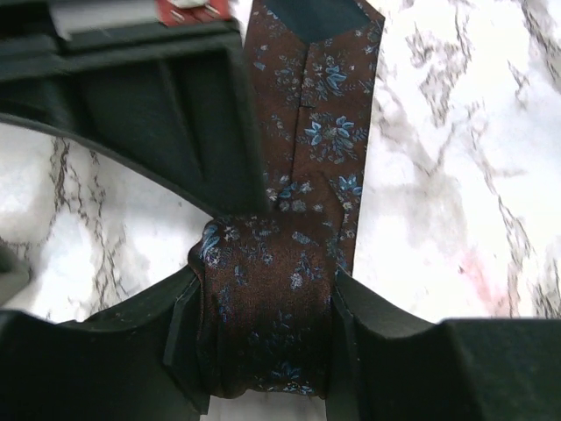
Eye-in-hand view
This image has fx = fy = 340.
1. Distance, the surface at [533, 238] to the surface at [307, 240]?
~14.1 cm
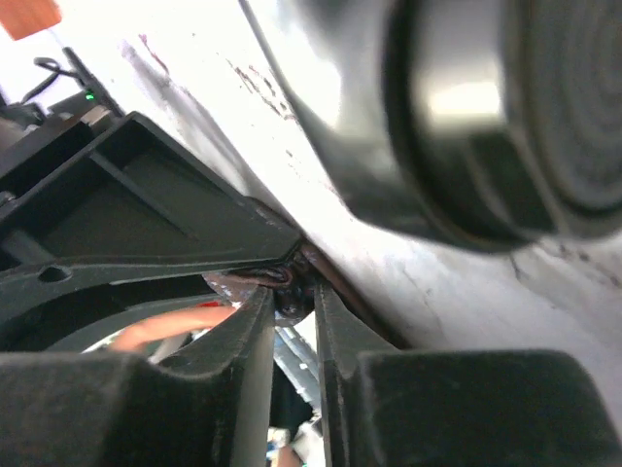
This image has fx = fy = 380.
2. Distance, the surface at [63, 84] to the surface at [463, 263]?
~62.4 cm
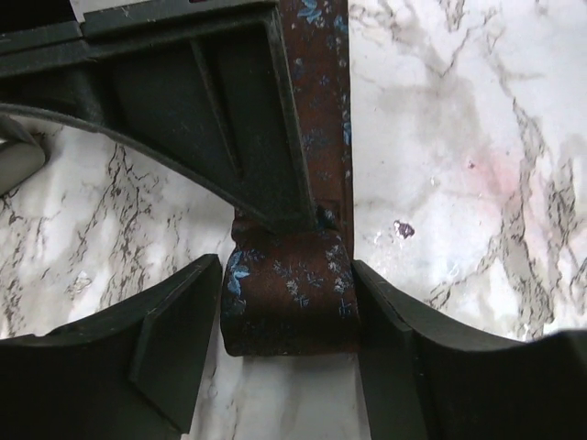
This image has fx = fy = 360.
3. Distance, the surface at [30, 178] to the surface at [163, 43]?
~10.9 cm
